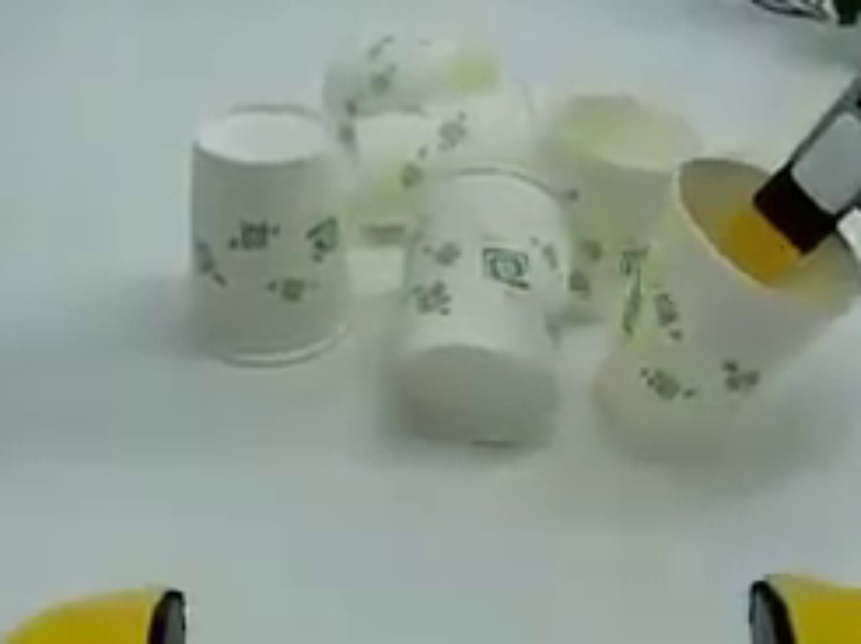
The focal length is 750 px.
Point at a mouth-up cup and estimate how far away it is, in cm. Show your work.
Location: (400, 75)
Edge pixels: (323, 92), (490, 51)
Size in pixels = √((490 - 323)² + (92 - 51)²) = 172 px
Real size ≈ 10.1 cm
Depth = focal length · real size / size in pixels = 750 · 10.1 / 172 = 44.0 cm
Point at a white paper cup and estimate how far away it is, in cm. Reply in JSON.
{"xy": [271, 162], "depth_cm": 24.5}
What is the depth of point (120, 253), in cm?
33.0
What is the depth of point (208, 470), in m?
0.238
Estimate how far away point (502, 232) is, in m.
0.265
